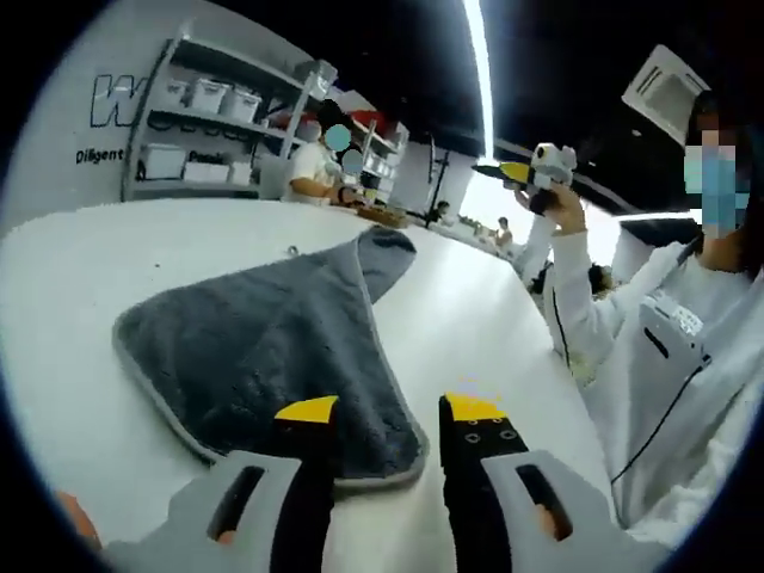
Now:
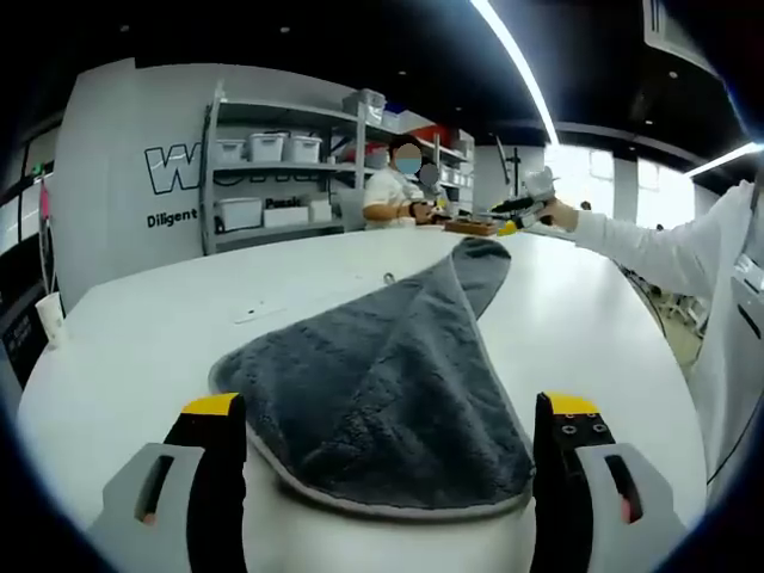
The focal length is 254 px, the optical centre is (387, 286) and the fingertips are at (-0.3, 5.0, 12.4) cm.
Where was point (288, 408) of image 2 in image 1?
[186, 366]
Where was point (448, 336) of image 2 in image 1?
[342, 314]
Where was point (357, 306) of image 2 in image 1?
[259, 273]
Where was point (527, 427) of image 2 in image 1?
[417, 415]
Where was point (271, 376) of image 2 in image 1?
[171, 332]
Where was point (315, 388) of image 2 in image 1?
[212, 348]
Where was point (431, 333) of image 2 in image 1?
[326, 309]
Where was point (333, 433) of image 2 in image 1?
[228, 395]
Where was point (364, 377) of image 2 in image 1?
[258, 342]
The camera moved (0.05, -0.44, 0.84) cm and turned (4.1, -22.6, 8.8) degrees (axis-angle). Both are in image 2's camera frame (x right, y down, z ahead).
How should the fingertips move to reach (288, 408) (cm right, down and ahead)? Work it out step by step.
Match in image 1: (186, 366)
Lens distortion: too large to triangulate
Estimated depth ~ 16.0 cm
Right of the camera ~ -7.2 cm
Down from the camera ~ 9.0 cm
Offset = (right, down, depth) - fingertips = (-7.2, 9.0, 16.0) - (-0.3, 5.0, 12.4) = (-6.9, 4.0, 3.6) cm
Between the fingers? no
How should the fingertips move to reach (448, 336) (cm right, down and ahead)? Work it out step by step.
Match in image 1: (342, 314)
Lens distortion: small
Corrected for the turn = (342, 314) rotated by (-4.1, 22.6, -8.8) degrees = (450, 332)
Parallax in y = 332 - 336 = -4 px, too small to triangulate
Estimated depth ~ 27.4 cm
Right of the camera ~ 6.8 cm
Down from the camera ~ 5.6 cm
Offset = (right, down, depth) - fingertips = (6.8, 5.6, 27.4) - (-0.3, 5.0, 12.4) = (7.1, 0.6, 15.0) cm
Between the fingers? no
